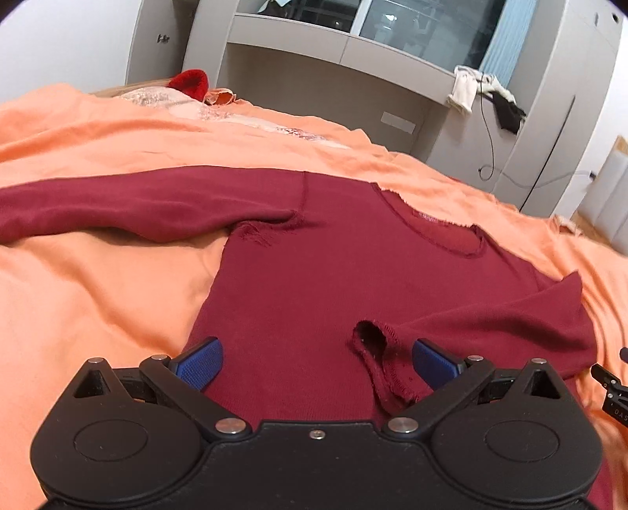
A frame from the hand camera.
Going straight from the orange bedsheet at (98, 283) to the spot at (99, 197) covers 9.4 cm.
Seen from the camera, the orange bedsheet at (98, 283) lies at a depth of 15.1 cm.
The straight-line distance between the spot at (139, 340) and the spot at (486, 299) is 31.0 cm.
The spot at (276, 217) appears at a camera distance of 27.6 cm.
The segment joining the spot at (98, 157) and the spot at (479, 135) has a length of 172.9 cm.
